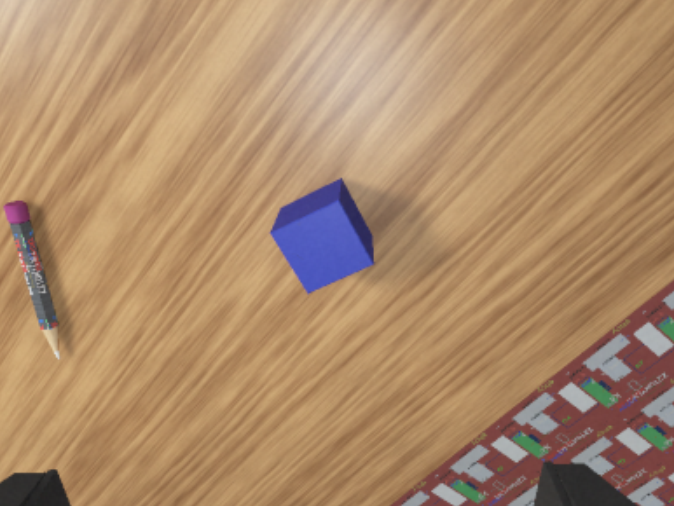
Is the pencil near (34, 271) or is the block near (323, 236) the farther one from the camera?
pencil
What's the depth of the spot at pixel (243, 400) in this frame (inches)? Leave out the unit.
12.2
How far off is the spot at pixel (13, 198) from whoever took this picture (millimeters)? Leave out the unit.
259
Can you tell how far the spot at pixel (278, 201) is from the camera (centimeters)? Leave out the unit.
25.4
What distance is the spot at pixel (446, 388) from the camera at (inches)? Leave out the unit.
11.8
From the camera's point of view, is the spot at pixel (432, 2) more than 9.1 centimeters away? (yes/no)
Yes.
